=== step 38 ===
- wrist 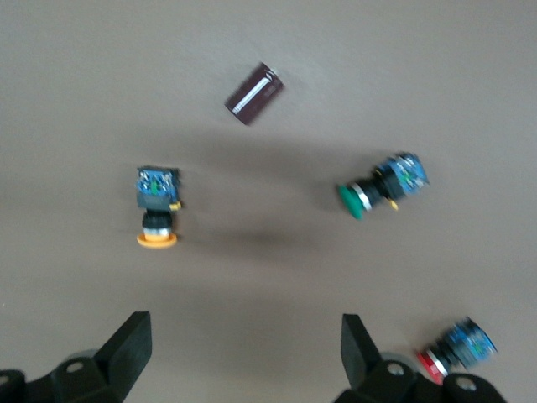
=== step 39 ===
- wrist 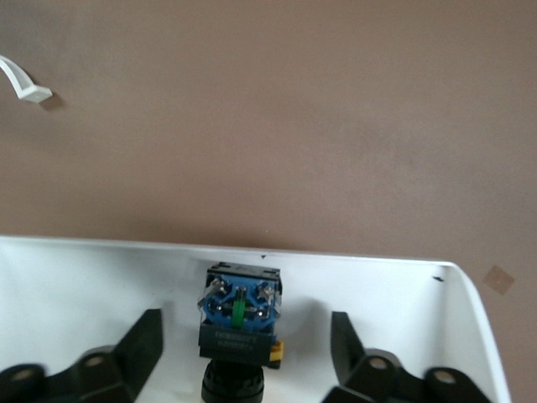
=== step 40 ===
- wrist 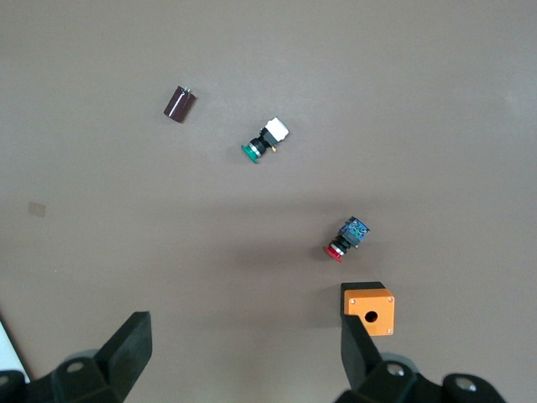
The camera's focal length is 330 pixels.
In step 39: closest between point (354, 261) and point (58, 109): point (354, 261)
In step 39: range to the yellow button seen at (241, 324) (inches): 6
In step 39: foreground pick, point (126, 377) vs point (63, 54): point (126, 377)
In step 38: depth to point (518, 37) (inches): 12
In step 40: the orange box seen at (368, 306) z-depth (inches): 21
